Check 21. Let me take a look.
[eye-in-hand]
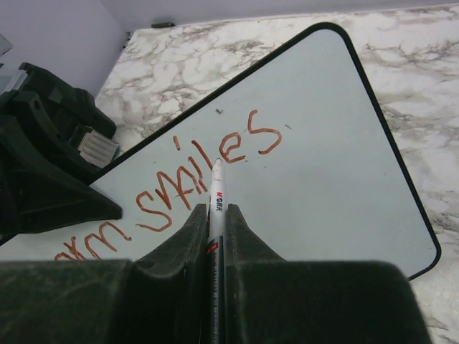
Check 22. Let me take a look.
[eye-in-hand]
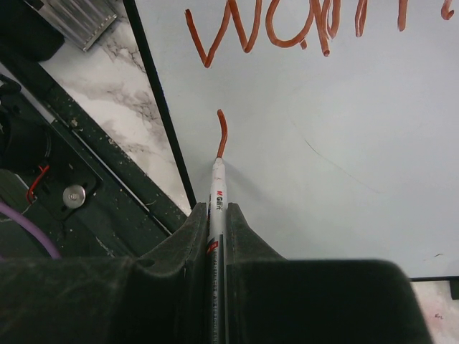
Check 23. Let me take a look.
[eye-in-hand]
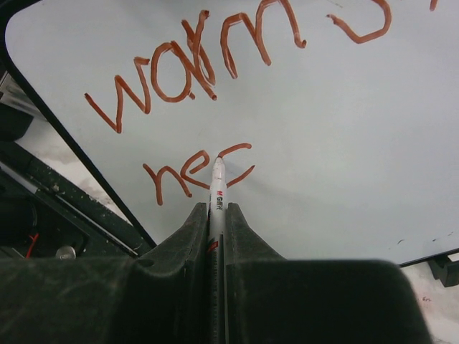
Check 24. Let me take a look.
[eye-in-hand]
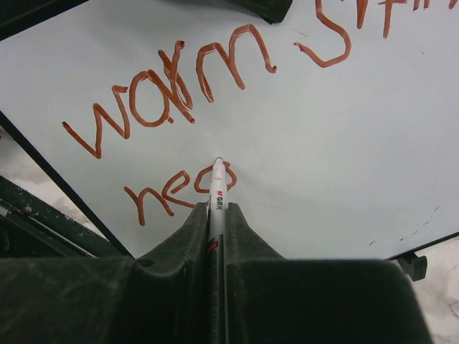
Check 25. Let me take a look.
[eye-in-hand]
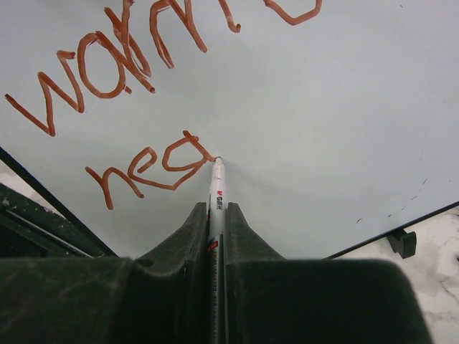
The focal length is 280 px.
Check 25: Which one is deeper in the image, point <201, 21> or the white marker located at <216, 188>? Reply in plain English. Comparing how far the white marker located at <216, 188> and point <201, 21> are from the camera, the farther is the white marker located at <216, 188>.
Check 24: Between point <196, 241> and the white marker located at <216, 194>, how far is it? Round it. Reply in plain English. The straight-line distance between the white marker located at <216, 194> and point <196, 241> is 6 cm.
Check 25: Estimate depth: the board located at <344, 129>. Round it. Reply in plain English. Measured from the camera, the board located at <344, 129> is 18 cm away.
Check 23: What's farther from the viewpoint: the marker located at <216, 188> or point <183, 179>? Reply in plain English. Between the marker located at <216, 188> and point <183, 179>, the one lying at greater depth is point <183, 179>.
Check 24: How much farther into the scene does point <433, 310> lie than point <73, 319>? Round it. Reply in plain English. The additional distance from the camera to point <433, 310>, beyond point <73, 319>, is 26 cm.
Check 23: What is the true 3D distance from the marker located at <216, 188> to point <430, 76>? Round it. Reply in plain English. The 3D distance between the marker located at <216, 188> and point <430, 76> comes to 13 cm.
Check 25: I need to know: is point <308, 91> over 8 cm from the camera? yep
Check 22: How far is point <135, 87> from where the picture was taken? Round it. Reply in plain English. Along the camera's viewing axis, point <135, 87> is 35 cm out.
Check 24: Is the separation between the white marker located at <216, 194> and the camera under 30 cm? yep
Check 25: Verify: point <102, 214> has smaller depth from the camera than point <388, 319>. nope
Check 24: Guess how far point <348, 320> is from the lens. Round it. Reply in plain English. Point <348, 320> has a depth from the camera of 3 cm.
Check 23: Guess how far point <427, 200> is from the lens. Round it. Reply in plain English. Seen from the camera, point <427, 200> lies at a depth of 21 cm.
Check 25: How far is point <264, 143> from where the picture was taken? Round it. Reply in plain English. The estimated depth of point <264, 143> from the camera is 18 cm.
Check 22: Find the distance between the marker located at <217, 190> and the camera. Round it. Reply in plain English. Measured from the camera, the marker located at <217, 190> is 15 cm away.
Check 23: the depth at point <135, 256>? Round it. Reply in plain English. From where the picture was taken, point <135, 256> is about 34 cm away.
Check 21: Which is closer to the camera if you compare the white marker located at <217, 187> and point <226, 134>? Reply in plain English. In the depth comparison of the white marker located at <217, 187> and point <226, 134>, the closer one is the white marker located at <217, 187>.
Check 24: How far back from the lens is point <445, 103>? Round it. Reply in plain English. Along the camera's viewing axis, point <445, 103> is 18 cm out.
